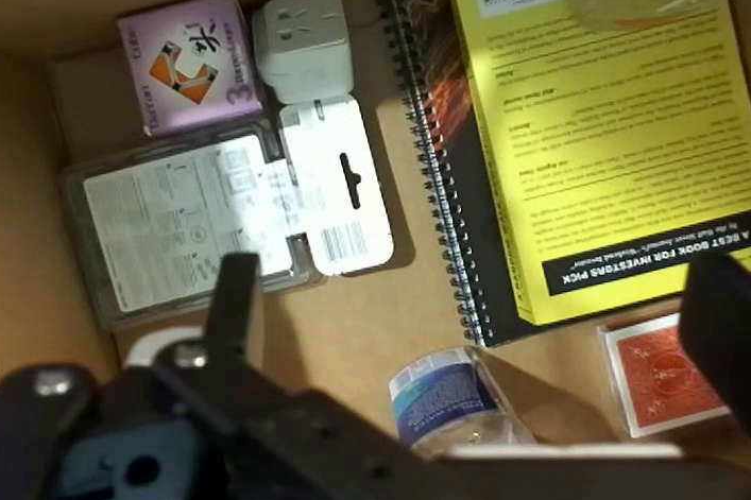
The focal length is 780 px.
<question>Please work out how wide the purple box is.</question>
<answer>0.062m</answer>
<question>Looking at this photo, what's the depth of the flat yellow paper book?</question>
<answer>0.414m</answer>
